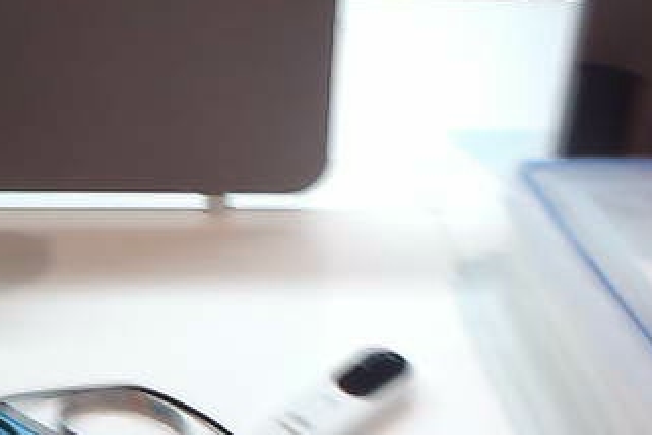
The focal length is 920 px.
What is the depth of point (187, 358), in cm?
65.2
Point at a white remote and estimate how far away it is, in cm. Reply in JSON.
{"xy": [366, 387], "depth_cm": 59.7}
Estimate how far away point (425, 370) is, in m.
0.650
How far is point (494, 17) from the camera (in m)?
1.435
